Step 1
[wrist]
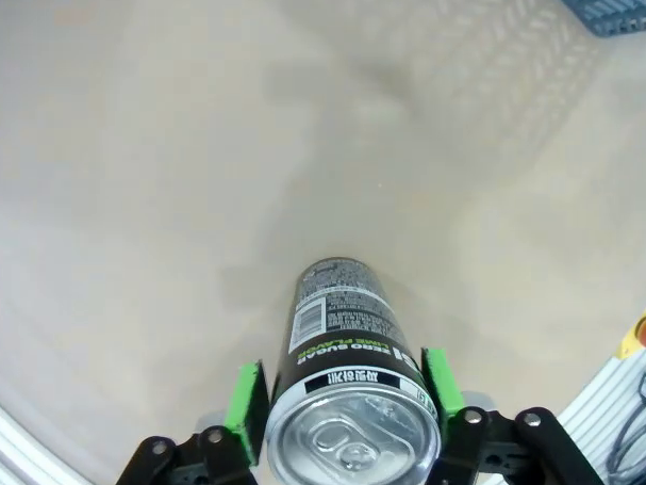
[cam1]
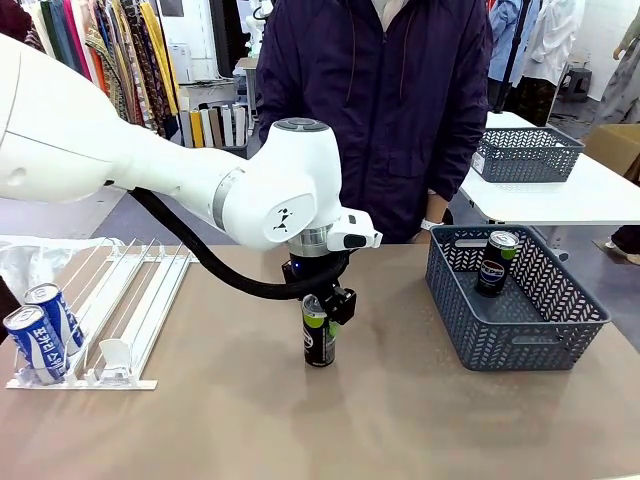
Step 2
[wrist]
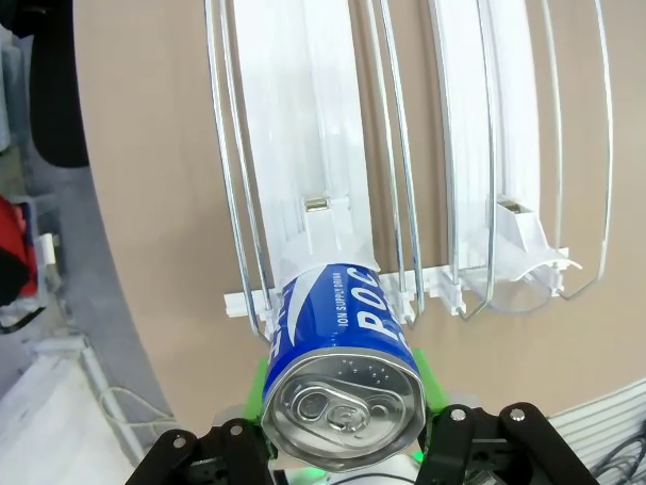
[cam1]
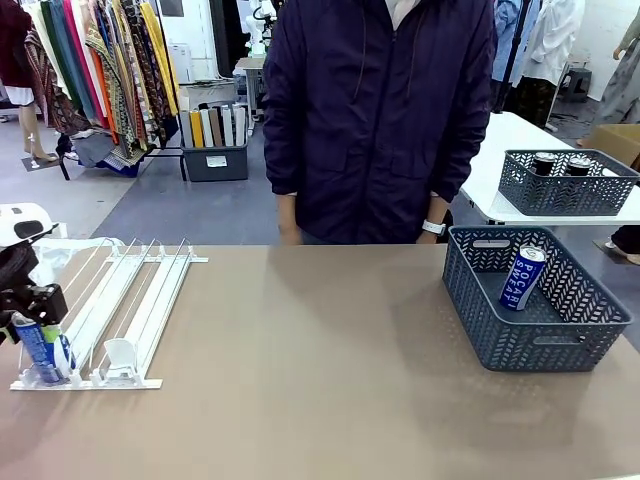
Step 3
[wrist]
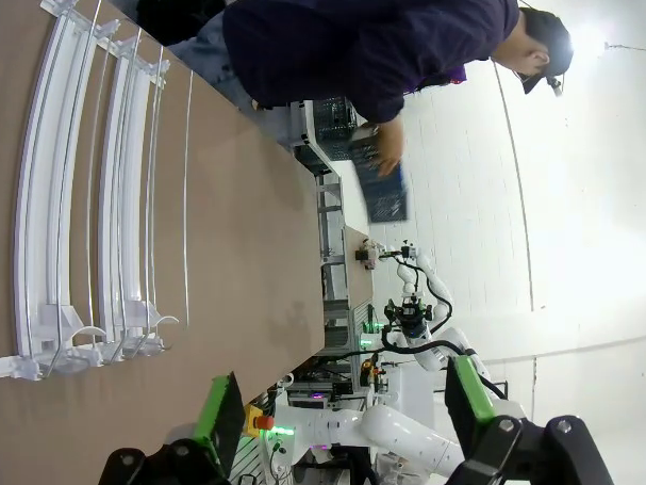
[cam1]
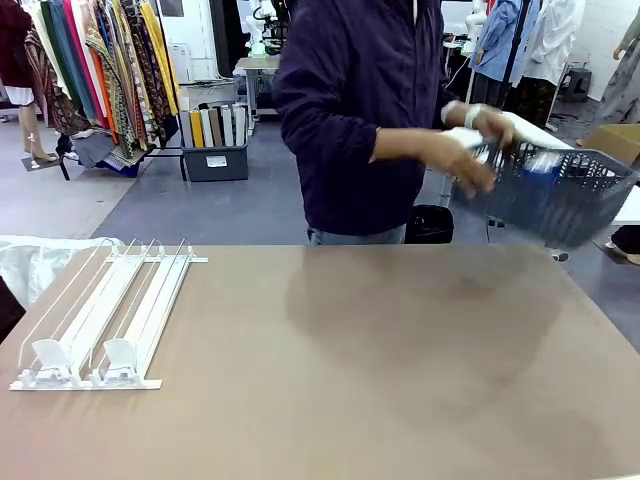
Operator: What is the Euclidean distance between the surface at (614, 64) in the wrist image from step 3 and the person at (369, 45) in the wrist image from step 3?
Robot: 4.928m.
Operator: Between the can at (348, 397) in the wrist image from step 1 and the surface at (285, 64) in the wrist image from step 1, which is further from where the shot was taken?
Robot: The surface at (285, 64) in the wrist image from step 1.
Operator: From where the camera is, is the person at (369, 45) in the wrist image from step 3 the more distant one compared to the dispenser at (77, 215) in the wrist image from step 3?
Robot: Yes.
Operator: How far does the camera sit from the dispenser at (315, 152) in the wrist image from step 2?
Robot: 0.215m.
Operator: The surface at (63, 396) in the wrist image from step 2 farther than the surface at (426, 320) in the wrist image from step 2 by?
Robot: 0.853m.
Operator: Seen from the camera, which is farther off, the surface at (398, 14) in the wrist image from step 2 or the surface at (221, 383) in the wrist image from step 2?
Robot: The surface at (221, 383) in the wrist image from step 2.
